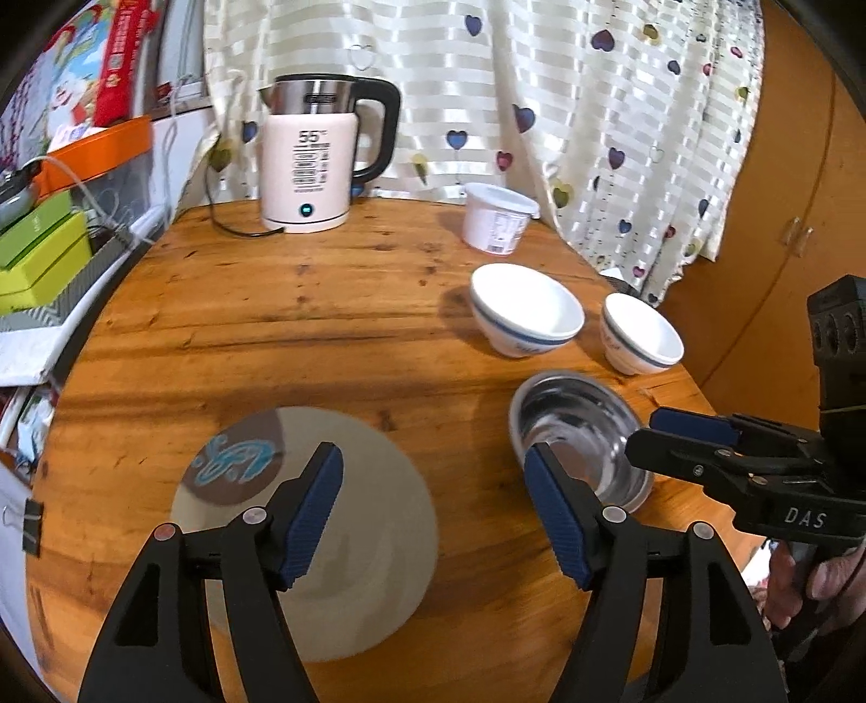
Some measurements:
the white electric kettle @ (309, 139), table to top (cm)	21.8
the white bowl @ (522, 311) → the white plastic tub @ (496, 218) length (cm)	18.8
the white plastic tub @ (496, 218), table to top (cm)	9.0
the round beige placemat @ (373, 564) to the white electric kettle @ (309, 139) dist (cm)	45.6
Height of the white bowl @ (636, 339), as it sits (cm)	6.1
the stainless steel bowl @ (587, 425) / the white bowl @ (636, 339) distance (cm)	16.8
